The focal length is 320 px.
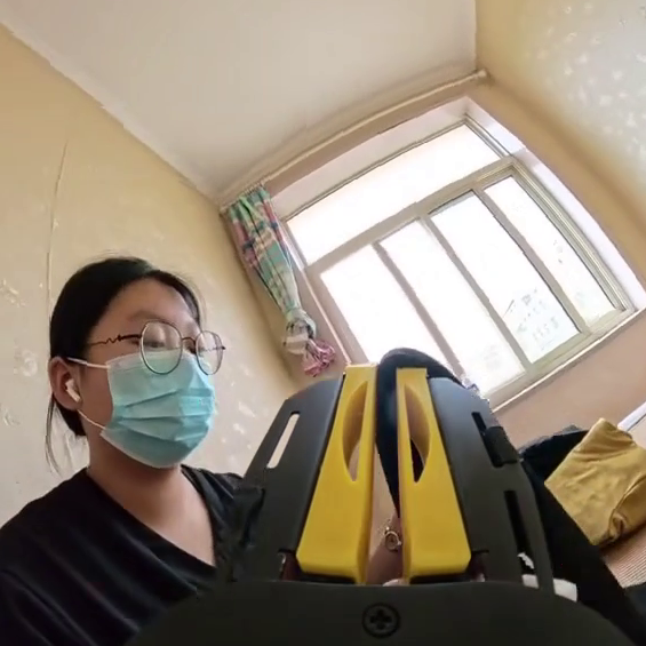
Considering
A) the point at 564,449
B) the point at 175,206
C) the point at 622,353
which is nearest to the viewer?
the point at 564,449

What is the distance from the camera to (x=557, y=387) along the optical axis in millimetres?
1349

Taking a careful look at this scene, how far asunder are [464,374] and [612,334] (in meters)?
0.90

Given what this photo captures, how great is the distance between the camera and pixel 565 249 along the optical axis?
172.7 centimetres

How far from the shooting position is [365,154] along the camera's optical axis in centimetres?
233.1

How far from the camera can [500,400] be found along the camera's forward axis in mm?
1555

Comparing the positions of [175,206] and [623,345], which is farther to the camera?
[175,206]

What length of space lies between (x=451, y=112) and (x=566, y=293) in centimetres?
168.0

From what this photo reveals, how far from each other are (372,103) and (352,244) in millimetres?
1205

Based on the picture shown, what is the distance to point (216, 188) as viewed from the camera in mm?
2474

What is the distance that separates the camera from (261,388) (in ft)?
5.01

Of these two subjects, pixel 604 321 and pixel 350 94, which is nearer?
pixel 604 321

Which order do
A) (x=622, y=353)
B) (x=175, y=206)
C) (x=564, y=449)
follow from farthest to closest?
(x=175, y=206)
(x=622, y=353)
(x=564, y=449)

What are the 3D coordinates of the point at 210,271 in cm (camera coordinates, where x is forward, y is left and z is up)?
(175.5, 62.4, 29.3)

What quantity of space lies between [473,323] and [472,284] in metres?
0.26

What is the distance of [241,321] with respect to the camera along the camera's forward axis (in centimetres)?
175.0

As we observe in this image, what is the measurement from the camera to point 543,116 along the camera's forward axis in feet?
5.58

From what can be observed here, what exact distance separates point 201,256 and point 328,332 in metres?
0.86

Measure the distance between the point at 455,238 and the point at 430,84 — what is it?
1.39m

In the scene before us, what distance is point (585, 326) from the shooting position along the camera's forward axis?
4.966 ft

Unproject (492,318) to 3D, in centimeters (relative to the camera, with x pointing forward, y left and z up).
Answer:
(176.0, -100.9, 5.0)

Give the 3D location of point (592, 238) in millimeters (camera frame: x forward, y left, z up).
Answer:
(1580, -1694, 623)
